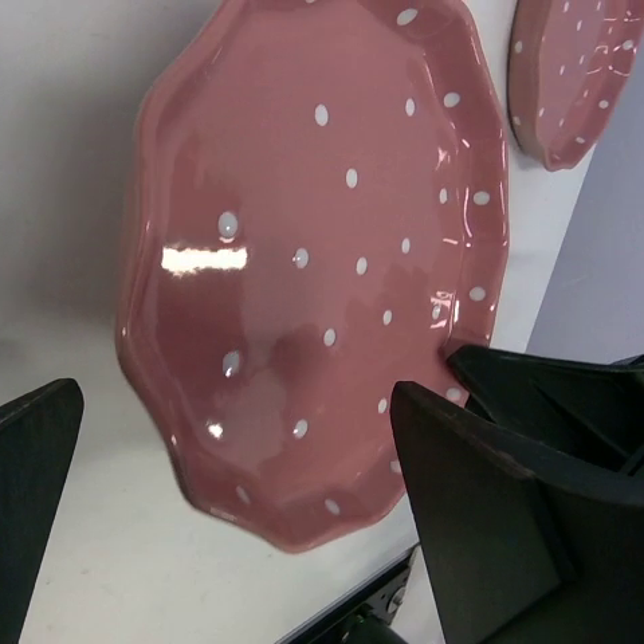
how far r the fingers from the dotted plate located at (574,47)
(in cm) No need to be exact.
39

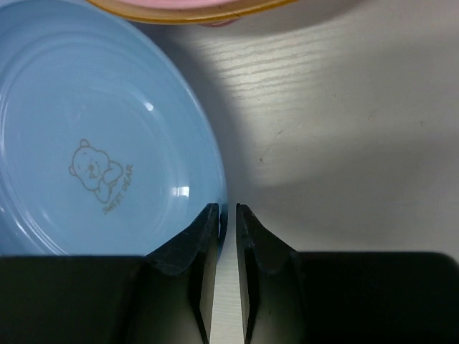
how far r the fingers from the tan-rimmed plate located at (225,11)
(in cm) No need to be exact.
9

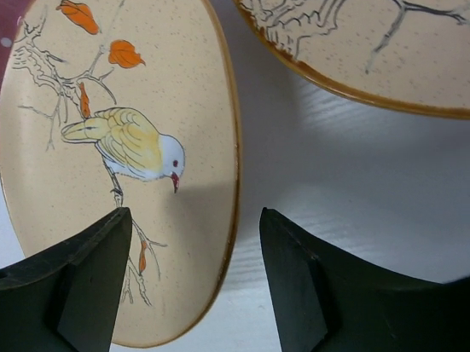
how far r the fingers from the bird-printed plate located at (378,33)
(in cm) No need to be exact.
10

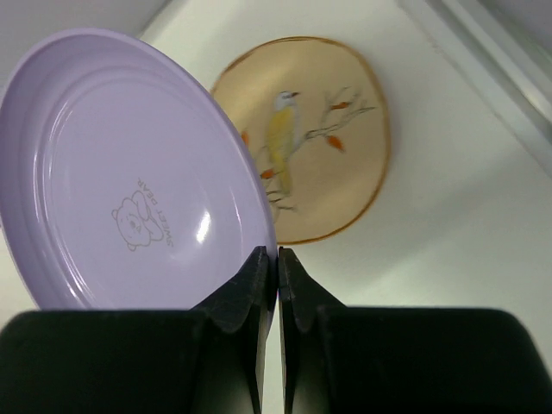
how far r the fingers from the purple plate located at (134,207)
(in cm) No need to be exact.
9

